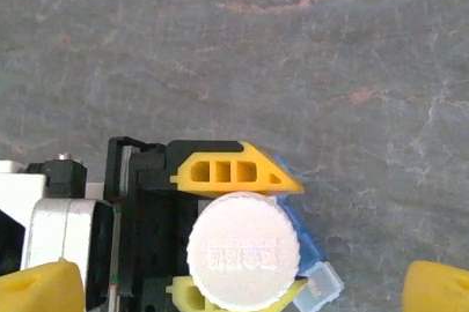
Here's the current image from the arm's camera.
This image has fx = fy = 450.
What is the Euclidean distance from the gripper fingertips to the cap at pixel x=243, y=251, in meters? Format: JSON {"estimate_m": 0.070}
